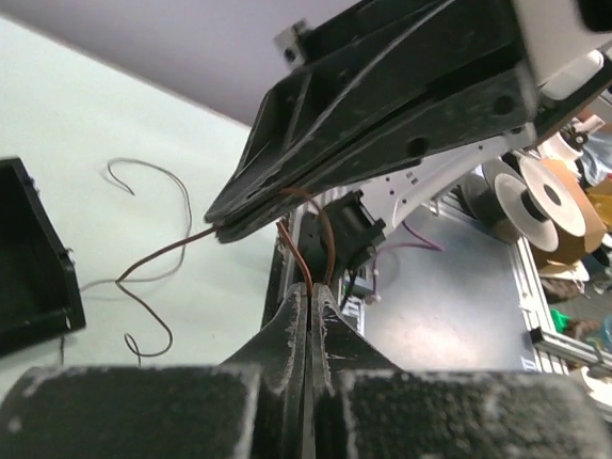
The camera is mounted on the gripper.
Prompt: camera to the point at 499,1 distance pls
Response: 13.0 cm from the camera.

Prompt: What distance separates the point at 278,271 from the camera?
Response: Somewhere near 59.9 cm.

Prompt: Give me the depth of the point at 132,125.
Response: Estimated at 62.9 cm.

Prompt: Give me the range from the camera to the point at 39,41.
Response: Estimated at 64.1 cm.

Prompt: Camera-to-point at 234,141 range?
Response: I'd say 71.2 cm.

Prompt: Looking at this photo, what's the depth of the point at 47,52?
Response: The depth is 63.3 cm.

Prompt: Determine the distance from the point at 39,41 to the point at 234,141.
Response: Roughly 31.9 cm in a straight line.

